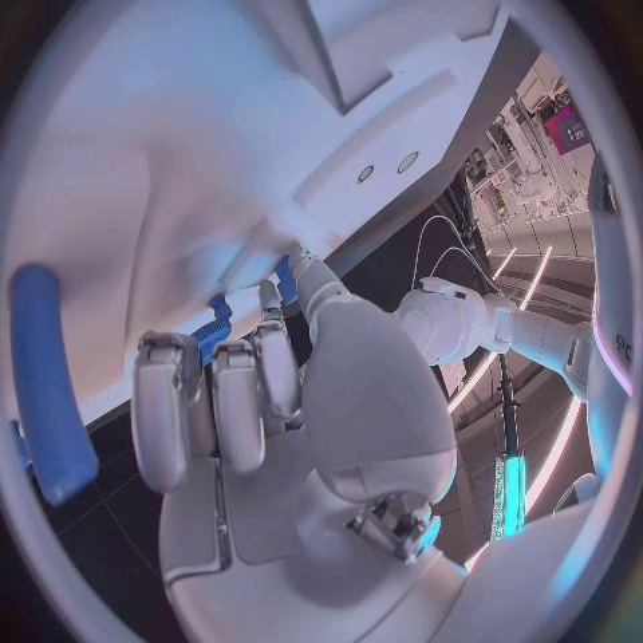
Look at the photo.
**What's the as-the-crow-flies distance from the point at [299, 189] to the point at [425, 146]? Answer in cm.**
11.8 centimetres

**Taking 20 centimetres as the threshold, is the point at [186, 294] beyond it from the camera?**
no

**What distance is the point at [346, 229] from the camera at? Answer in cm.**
18.2 centimetres

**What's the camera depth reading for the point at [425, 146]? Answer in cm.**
10.9 centimetres

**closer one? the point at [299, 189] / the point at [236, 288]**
the point at [299, 189]

